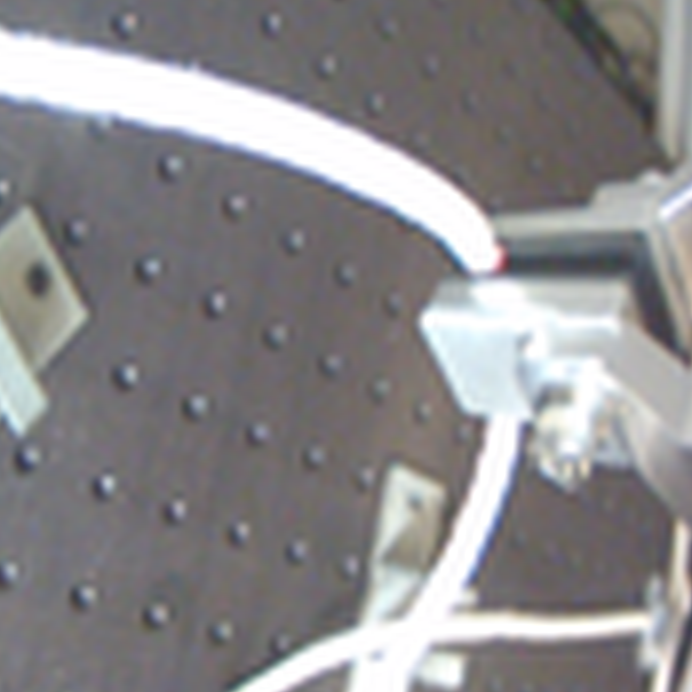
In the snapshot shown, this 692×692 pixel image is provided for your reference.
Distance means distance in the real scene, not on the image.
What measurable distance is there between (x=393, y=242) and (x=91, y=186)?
0.402 feet

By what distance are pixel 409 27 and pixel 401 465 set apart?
12.8 cm

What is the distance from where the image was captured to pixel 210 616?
0.258 m

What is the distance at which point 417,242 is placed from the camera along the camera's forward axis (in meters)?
0.321

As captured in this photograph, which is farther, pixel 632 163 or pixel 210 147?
pixel 632 163

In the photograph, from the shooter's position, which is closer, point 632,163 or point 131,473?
point 131,473

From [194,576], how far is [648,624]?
298 millimetres

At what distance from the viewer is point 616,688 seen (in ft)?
1.419

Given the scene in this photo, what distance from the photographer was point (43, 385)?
22.1cm

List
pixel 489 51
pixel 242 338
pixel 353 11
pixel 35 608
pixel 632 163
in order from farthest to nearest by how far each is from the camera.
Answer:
pixel 632 163, pixel 489 51, pixel 353 11, pixel 242 338, pixel 35 608

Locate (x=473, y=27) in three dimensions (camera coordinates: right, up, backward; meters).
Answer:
(0.055, 0.102, -0.346)

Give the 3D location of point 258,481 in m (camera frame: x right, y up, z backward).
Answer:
(-0.029, -0.033, -0.271)

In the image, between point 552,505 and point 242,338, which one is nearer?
point 242,338

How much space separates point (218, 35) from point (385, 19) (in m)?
0.078

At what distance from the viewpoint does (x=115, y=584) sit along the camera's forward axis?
0.236m

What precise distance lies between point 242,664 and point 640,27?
1675 mm

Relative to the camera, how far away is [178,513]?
0.828 feet

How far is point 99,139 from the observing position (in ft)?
0.759

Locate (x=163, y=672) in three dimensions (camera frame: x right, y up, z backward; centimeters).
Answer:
(-5.6, -7.6, -24.6)

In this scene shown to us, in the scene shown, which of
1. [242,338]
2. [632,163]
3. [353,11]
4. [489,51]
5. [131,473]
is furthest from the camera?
[632,163]

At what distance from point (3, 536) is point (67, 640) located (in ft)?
0.100

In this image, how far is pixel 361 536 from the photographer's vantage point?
302 mm

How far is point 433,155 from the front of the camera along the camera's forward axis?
328 mm
